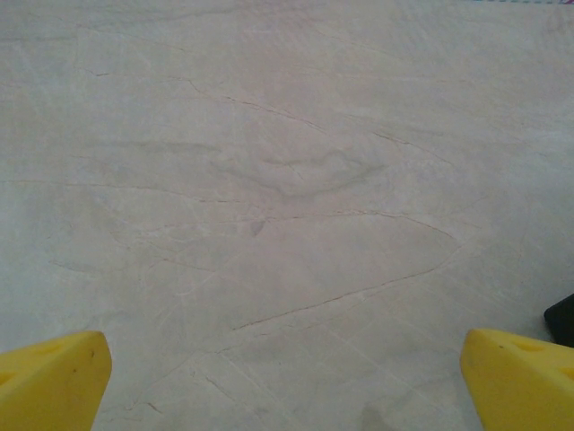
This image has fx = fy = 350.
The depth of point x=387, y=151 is 21.6 centimeters.
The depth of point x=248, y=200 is 19.0 centimeters.
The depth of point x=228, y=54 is 27.6 centimeters.
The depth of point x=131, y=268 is 16.4 centimeters.
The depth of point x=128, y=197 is 18.8 centimeters.
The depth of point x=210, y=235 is 17.5 centimeters.
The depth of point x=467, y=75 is 26.8 centimeters.
